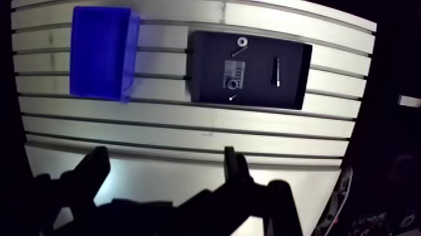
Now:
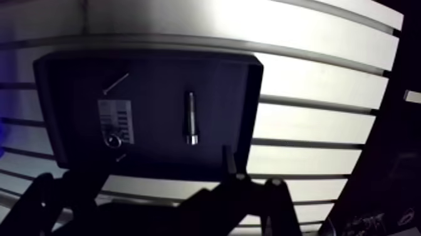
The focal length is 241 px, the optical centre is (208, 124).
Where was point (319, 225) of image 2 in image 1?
[340, 160]
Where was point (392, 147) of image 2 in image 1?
[391, 148]
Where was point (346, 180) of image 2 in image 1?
[354, 123]
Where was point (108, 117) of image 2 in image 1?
[230, 71]
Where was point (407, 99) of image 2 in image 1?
[401, 103]
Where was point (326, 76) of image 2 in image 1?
[338, 55]
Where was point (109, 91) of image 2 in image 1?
[236, 55]
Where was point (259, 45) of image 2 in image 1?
[306, 38]
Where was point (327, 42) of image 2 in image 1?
[338, 38]
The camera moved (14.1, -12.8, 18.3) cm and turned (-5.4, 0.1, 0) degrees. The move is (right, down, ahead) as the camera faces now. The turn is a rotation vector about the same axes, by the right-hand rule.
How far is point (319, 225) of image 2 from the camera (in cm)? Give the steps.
Match in image 1: (340, 160)
Lens distortion: too large to triangulate
Depth: about 34.3 cm
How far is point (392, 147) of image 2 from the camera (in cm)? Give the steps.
Match in image 1: (391, 148)
Lens distortion: too large to triangulate
Depth: about 148.8 cm
